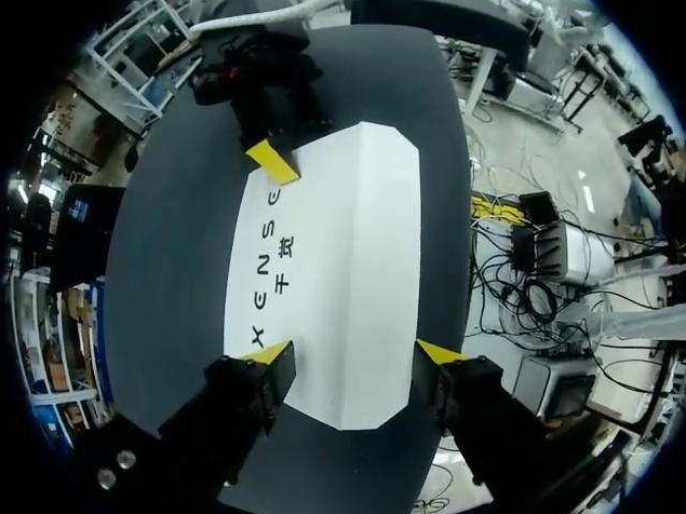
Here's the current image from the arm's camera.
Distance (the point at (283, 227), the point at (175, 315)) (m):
0.24
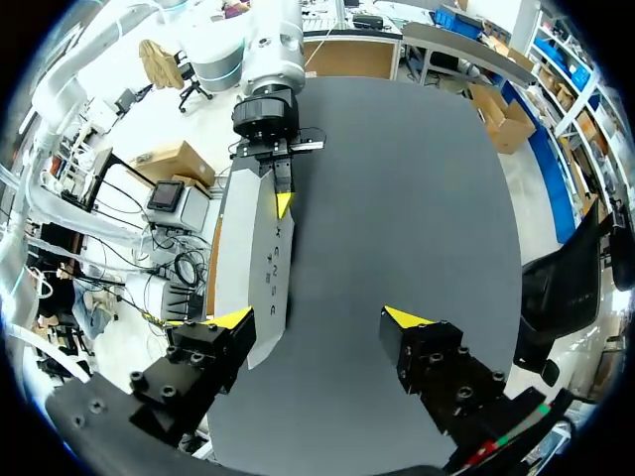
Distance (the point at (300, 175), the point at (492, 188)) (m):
0.46
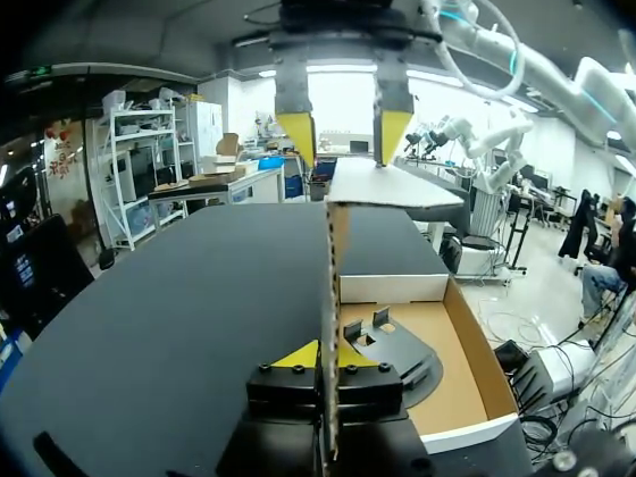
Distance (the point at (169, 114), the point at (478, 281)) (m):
4.07
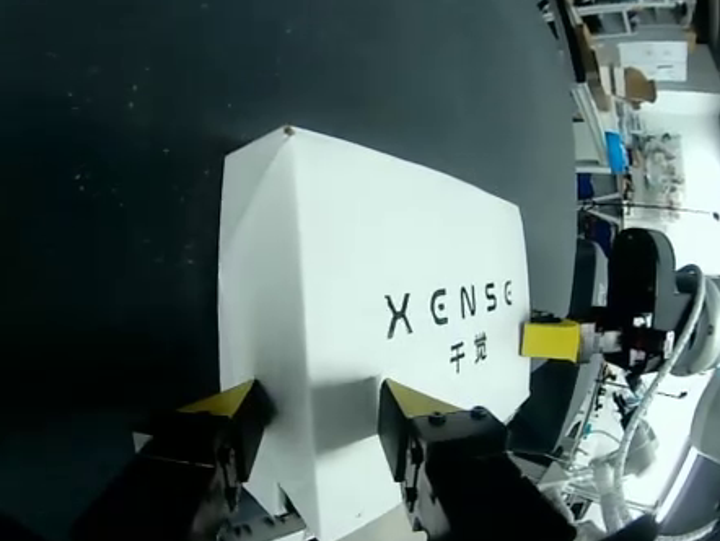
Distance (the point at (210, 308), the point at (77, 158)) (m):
0.08
